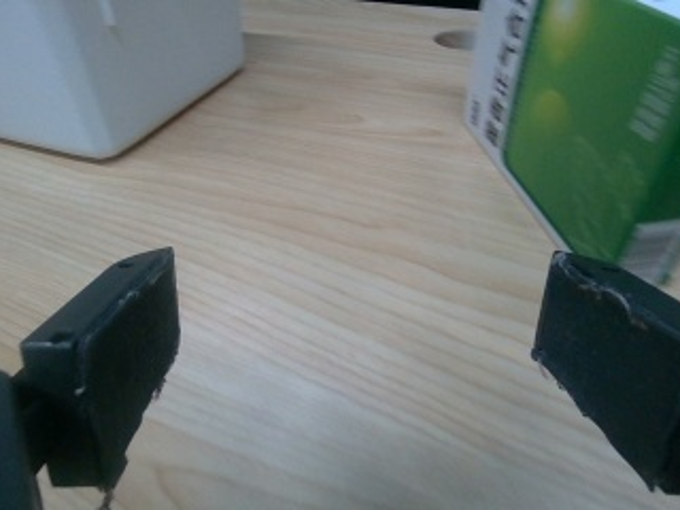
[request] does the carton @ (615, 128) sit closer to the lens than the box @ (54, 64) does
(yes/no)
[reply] yes
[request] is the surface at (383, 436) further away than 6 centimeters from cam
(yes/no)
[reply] yes
